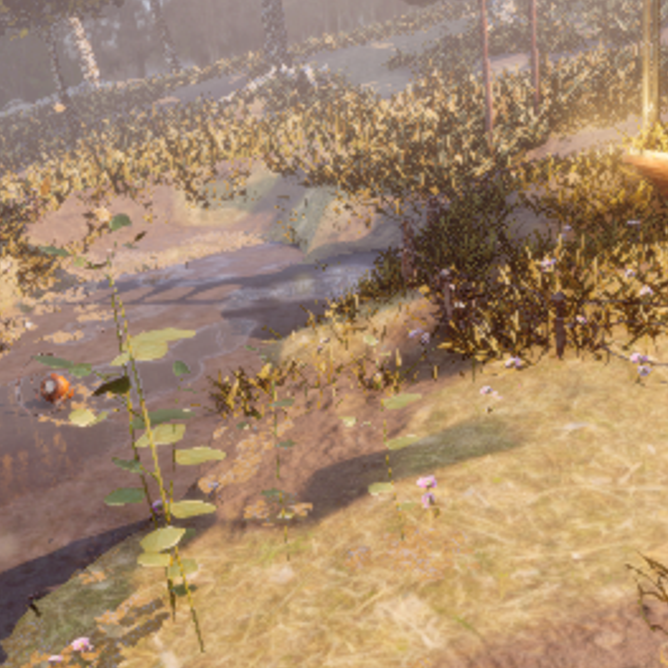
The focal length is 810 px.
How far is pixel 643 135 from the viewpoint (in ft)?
48.6

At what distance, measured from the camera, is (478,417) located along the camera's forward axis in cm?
884

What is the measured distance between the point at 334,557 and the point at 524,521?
1552mm

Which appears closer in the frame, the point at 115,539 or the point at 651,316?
the point at 115,539

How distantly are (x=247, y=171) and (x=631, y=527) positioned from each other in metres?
21.1

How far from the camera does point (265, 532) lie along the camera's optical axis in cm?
774

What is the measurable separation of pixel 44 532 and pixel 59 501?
0.70 metres

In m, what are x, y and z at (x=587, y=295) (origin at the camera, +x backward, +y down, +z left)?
(-10.51, -0.40, -2.88)

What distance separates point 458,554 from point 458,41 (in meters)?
44.2

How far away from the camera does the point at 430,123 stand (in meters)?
24.0

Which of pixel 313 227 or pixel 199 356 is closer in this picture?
pixel 199 356

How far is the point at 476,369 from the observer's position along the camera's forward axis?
1059 cm

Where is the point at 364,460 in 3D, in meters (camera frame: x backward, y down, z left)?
(-8.75, 1.37, -0.26)

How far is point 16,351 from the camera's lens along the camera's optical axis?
618 inches

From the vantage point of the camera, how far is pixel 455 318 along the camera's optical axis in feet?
36.9

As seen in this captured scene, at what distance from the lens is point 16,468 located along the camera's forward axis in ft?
33.4

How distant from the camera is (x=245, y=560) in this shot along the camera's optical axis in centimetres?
727

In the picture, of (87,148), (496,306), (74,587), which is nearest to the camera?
(74,587)

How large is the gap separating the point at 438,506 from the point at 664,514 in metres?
1.68

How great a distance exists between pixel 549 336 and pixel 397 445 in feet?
13.0

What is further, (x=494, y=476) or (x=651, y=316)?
(x=651, y=316)

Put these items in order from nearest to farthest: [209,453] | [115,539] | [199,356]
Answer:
[209,453]
[115,539]
[199,356]

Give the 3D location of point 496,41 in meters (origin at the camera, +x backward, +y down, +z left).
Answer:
(-44.06, -14.29, -7.49)
